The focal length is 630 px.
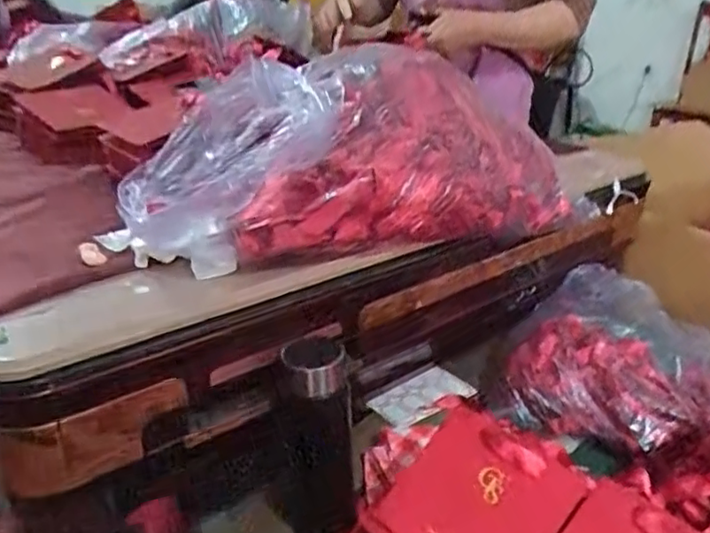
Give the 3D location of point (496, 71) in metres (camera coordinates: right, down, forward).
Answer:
(0.256, -0.354, 1.146)

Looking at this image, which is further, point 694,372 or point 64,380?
point 694,372

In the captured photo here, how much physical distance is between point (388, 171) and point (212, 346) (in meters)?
0.218

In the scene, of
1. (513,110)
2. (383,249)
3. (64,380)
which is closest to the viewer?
(64,380)

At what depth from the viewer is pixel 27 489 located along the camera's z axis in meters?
0.519

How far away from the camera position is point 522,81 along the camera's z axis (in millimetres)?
1215

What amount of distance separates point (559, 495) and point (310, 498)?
0.258 metres

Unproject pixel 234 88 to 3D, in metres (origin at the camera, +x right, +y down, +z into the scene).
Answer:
(-0.119, -0.175, 0.624)

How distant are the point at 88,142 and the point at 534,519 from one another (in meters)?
0.828

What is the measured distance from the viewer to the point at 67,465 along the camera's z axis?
510 millimetres

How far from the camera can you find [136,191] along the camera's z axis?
680 mm

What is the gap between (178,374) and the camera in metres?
0.522

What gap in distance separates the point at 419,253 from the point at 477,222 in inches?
2.66

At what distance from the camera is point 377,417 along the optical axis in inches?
31.91

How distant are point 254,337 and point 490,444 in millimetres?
241

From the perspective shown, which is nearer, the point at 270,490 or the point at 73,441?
the point at 73,441

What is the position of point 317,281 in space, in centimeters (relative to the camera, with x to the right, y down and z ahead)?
(-3.6, 1.4, 60.5)

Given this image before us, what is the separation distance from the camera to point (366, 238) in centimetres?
60.1

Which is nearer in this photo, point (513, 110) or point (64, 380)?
point (64, 380)

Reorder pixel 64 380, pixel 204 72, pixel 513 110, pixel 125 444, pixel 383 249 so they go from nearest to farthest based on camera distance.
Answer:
pixel 64 380 < pixel 125 444 < pixel 383 249 < pixel 204 72 < pixel 513 110

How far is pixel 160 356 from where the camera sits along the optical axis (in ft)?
1.668

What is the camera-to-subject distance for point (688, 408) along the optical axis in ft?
2.420

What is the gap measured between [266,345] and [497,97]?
823 millimetres
